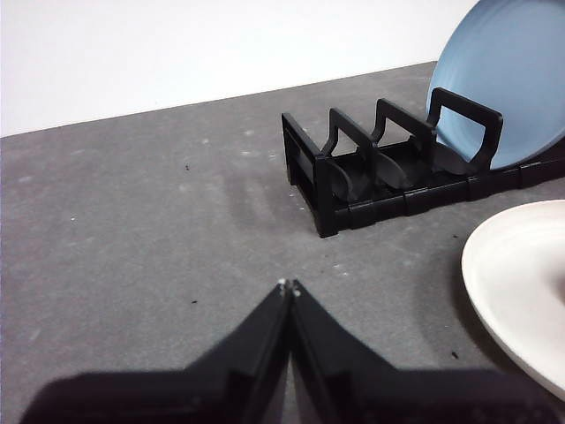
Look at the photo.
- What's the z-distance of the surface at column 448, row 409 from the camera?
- Approx. 5.1 cm
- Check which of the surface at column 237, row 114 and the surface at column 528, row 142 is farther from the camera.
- The surface at column 237, row 114
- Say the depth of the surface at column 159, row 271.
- Approx. 33.6 cm
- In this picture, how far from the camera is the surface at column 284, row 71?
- Approx. 76.0 cm
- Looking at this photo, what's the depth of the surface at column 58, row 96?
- Approx. 68.5 cm
